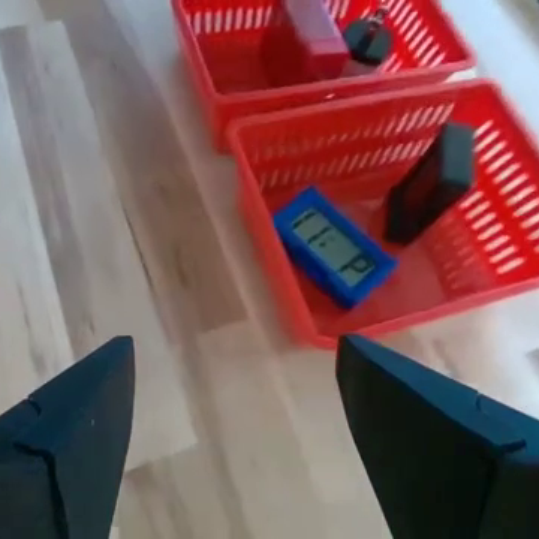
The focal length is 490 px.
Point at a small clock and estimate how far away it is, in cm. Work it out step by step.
Pixel: (334, 253)
Endpoints: (284, 207), (374, 289)
Span in pixels = √((374 − 284)² + (289 − 207)²) = 122 px
Physical span ≈ 6.2 cm
Depth = focal length × physical span ÷ span in pixels = 490 × 6.2 ÷ 122 = 24.9 cm
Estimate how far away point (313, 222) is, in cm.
25.7
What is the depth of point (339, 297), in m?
0.25
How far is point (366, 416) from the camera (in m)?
0.09
